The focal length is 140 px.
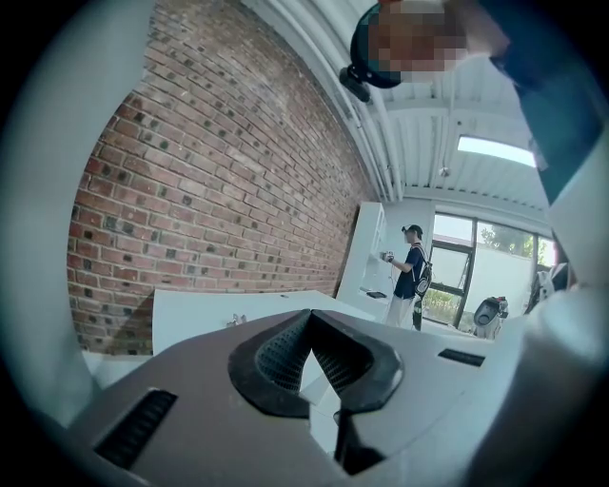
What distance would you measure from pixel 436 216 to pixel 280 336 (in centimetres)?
354.4

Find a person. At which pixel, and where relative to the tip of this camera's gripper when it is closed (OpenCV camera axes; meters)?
[411, 277], offset (1.232, 0.372, 1.362)

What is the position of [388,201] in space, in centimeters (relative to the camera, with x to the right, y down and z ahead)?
(164.6, -82.4, 263.6)

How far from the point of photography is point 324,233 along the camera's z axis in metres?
1.337

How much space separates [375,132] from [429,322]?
3275 mm

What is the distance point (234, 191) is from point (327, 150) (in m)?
0.927

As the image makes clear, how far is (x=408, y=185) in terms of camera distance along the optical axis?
97.26 inches

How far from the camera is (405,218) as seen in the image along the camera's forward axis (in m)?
2.459

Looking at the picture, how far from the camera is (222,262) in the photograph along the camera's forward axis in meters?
0.660

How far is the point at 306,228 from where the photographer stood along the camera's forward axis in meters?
1.126

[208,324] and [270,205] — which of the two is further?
[270,205]

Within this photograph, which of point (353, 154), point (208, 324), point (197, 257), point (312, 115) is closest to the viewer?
point (208, 324)

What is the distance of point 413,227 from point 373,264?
84.1cm

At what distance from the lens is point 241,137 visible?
1.943 feet

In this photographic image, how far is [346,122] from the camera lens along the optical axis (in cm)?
130.8

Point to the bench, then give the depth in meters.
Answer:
(189, 320), 0.375 meters

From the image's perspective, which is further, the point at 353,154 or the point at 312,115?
the point at 353,154

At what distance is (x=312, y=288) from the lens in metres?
1.356

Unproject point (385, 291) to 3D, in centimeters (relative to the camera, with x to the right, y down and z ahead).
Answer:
(144.0, 91.8, 237.8)
